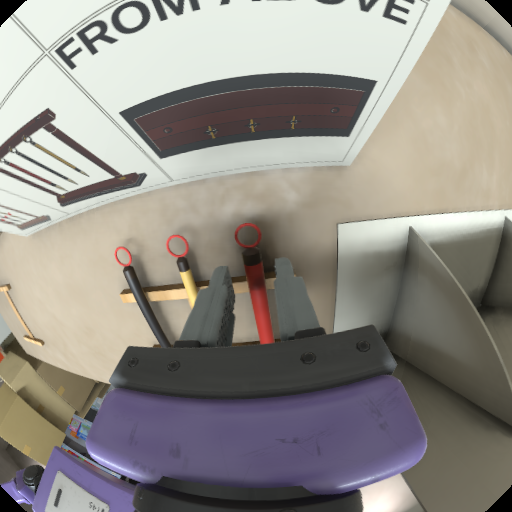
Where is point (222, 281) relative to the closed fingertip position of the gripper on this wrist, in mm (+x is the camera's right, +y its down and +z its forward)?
(-19, -1, -25)

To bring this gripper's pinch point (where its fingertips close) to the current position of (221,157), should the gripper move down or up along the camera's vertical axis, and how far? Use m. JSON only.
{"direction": "up", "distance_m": 0.082}

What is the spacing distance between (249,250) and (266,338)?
0.093 meters

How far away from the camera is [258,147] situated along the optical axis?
11.9 centimetres

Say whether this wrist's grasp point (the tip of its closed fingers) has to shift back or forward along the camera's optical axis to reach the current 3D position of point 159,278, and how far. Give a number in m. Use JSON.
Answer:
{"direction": "forward", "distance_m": 0.044}

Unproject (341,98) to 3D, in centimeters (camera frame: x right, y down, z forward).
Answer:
(4.2, -7.8, 7.5)

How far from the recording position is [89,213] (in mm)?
167

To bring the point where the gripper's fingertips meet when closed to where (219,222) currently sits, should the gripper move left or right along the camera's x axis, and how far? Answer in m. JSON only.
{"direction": "left", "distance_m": 0.030}

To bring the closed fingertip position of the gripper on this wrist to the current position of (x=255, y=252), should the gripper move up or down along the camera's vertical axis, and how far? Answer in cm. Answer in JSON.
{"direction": "up", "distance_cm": 1.9}

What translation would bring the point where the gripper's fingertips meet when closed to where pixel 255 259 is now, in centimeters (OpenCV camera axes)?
(0.1, -1.4, 0.5)

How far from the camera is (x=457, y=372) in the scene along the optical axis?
0.303ft

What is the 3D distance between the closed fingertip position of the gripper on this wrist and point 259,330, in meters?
0.066

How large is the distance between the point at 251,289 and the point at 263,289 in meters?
0.010

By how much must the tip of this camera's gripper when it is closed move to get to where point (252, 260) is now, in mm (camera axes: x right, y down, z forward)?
(-1, -13, 5)

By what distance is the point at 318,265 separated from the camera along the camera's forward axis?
0.621 feet

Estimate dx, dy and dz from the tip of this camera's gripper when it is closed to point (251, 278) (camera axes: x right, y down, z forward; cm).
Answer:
(-0.2, 0.1, 1.2)

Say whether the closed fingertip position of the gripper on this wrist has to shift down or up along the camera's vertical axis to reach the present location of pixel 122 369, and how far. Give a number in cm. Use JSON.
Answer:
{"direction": "down", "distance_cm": 2.4}

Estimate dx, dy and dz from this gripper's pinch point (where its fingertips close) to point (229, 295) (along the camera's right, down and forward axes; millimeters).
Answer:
(-16, 10, -16)

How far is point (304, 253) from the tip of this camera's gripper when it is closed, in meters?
0.058
